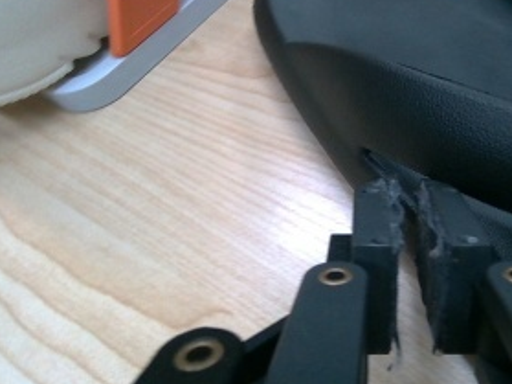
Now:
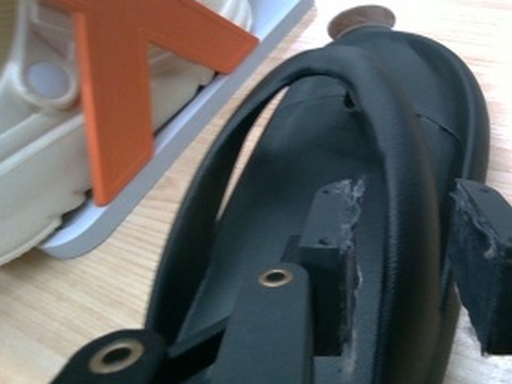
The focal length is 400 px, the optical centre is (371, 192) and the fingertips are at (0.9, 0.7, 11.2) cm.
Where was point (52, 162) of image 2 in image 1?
out of view
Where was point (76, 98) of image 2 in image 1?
out of view
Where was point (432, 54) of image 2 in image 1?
out of view
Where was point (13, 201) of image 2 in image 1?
[19, 28]
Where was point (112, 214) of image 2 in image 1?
[130, 68]
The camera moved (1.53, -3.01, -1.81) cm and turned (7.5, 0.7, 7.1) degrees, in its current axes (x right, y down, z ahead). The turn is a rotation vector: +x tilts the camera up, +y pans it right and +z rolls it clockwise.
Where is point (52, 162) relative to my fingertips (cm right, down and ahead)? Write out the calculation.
In image 1: out of view, so can't triangulate
Depth: about 18.5 cm
Right of the camera = (x - centre x) * depth / focal length = (52 - 371) * 18.5 / 400 = -14.8 cm
Down from the camera = (y - centre y) * depth / focal length = (162 - 192) * 18.5 / 400 = -1.4 cm
Offset = (right, down, depth) - fingertips = (-14.8, -1.4, 18.5) - (0.9, 0.7, 11.2) = (-15.7, -2.1, 7.3) cm
Between the fingers? no
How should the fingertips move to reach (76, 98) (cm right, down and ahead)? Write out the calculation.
In image 1: out of view, so can't triangulate
Depth: about 18.8 cm
Right of the camera: about -14.0 cm
Down from the camera: about -4.5 cm
Offset = (right, down, depth) - fingertips = (-14.0, -4.5, 18.8) - (0.9, 0.7, 11.2) = (-14.9, -5.2, 7.6) cm
Between the fingers? no
